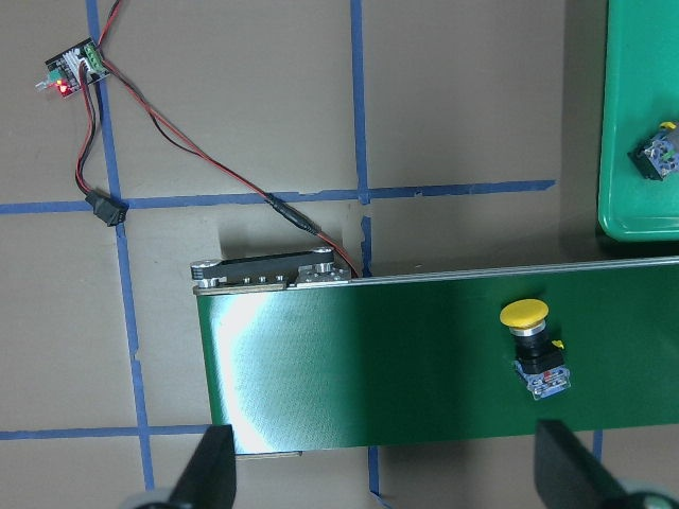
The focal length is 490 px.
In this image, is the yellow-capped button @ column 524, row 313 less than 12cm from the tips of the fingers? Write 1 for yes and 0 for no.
0

